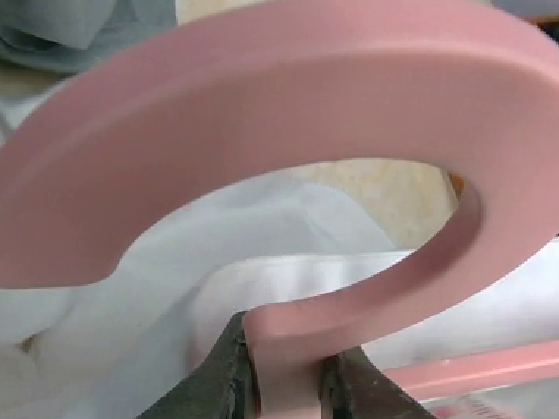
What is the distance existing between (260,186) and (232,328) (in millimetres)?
366

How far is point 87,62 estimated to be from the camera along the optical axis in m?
0.423

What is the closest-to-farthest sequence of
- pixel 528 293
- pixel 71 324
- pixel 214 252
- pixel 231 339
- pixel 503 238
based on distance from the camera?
1. pixel 503 238
2. pixel 231 339
3. pixel 528 293
4. pixel 71 324
5. pixel 214 252

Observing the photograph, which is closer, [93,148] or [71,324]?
[93,148]

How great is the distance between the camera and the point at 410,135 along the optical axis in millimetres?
68

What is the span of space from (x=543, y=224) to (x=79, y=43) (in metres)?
0.354

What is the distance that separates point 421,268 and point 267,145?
0.047 meters

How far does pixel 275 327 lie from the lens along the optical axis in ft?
0.368

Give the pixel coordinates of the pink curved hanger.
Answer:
(297, 95)

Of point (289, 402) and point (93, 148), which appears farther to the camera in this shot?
point (289, 402)

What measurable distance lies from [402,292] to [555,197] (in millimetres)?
31

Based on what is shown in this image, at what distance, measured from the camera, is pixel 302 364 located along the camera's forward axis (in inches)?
4.69

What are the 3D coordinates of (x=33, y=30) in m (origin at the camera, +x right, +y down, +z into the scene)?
(-0.144, -0.104, 0.344)

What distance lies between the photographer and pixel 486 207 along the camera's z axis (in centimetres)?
8.4

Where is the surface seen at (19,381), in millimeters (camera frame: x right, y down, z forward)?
(-163, 108, 353)

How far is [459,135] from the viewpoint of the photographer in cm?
7.0

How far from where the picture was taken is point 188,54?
57 millimetres

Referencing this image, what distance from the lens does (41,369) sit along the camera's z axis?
1.167 feet
